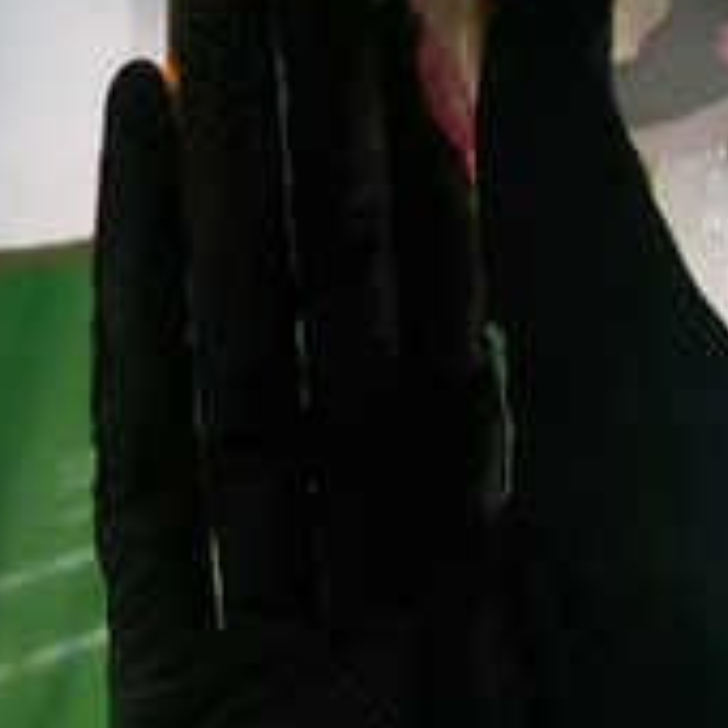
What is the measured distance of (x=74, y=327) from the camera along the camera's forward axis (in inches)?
43.02

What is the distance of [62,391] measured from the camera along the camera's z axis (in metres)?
1.086

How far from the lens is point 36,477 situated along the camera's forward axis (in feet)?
3.503

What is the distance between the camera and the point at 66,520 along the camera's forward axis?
3.610 ft

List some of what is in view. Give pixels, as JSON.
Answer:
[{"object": "pink flower", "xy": [447, 6]}]

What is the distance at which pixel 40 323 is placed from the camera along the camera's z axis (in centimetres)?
106.2

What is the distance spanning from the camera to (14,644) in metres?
1.058
